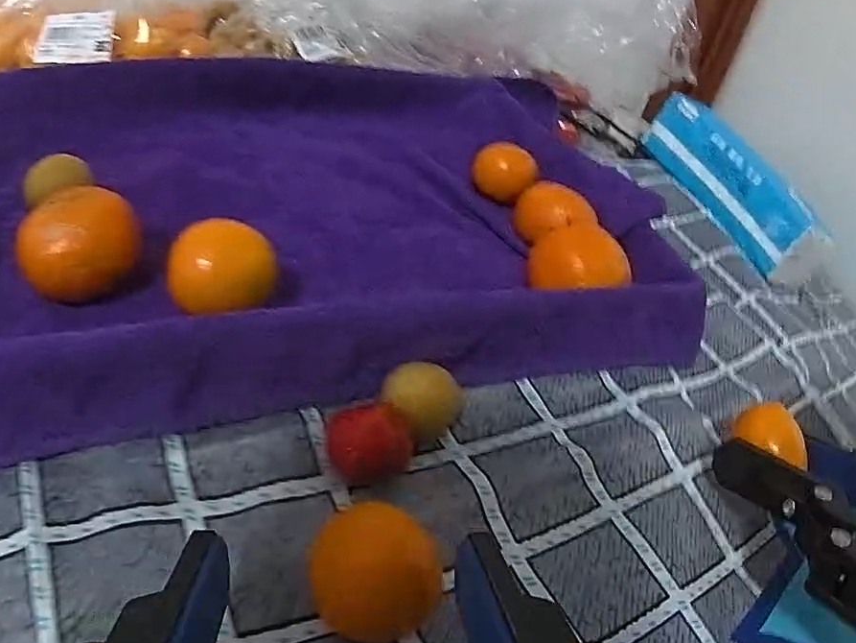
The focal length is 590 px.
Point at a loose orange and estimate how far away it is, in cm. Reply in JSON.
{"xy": [375, 571], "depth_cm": 12.4}
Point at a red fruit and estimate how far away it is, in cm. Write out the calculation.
Pixel: (368, 441)
Edges: (328, 457), (408, 429)
Size in pixels = sqrt((408 - 328)^2 + (457 - 429)^2) = 85 px
Actual size ≈ 2.4 cm
Depth = focal length * actual size / size in pixels = 590 * 2.4 / 85 = 16.7 cm
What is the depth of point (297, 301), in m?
0.21
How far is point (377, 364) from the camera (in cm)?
17.4
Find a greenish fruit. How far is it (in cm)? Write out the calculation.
Pixel: (423, 400)
Edges: (397, 367), (450, 427)
Size in pixels = sqrt((450 - 397)^2 + (427 - 367)^2) = 80 px
Actual size ≈ 2.4 cm
Depth = focal length * actual size / size in pixels = 590 * 2.4 / 80 = 17.7 cm
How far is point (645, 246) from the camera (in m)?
0.25
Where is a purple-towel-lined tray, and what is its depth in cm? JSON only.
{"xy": [255, 365], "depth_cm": 15.6}
